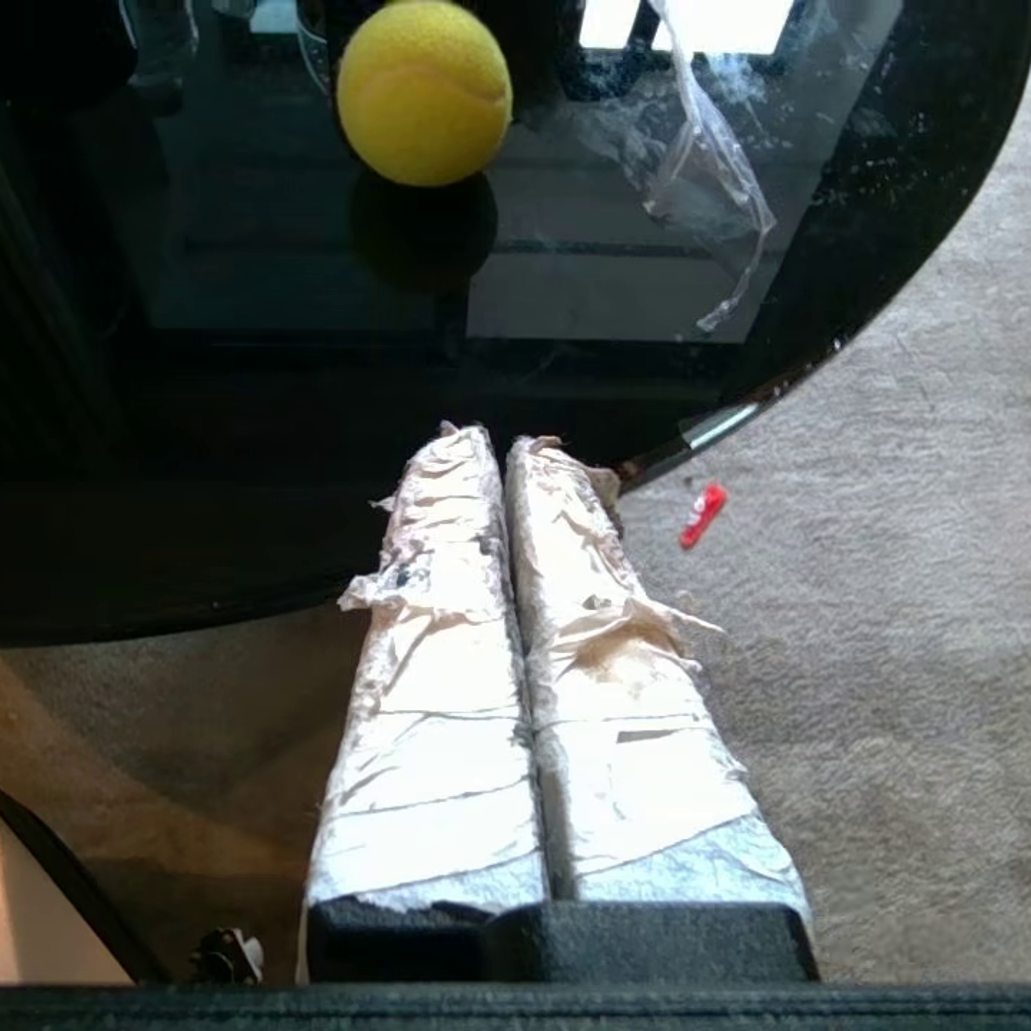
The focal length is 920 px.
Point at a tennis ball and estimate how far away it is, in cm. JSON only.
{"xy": [426, 93], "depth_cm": 32.1}
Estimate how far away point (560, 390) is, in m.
0.326
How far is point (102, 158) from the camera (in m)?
0.376
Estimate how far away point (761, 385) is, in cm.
32.9
